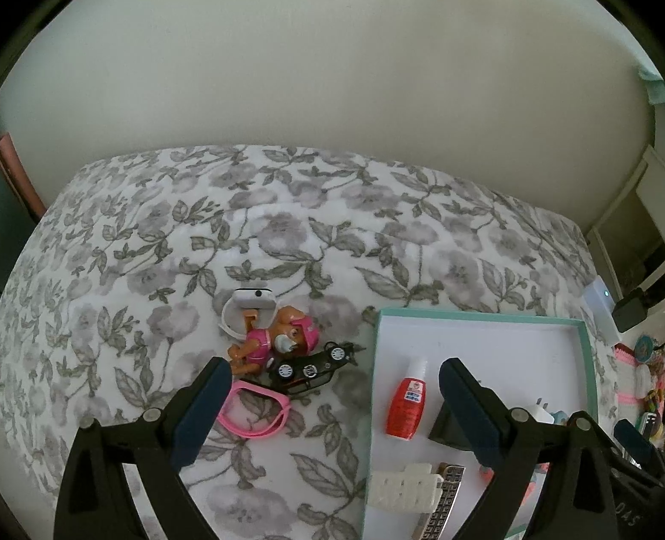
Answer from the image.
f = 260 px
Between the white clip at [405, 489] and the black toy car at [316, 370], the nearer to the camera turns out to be the white clip.
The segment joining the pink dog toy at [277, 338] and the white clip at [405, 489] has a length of 14.9 centimeters.
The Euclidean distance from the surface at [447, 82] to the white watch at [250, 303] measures 41.3 centimeters.
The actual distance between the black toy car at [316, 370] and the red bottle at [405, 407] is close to 7.8 centimeters.
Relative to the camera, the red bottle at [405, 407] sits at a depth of 18.1 centimeters.
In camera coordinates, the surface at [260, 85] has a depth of 34.9 centimeters.
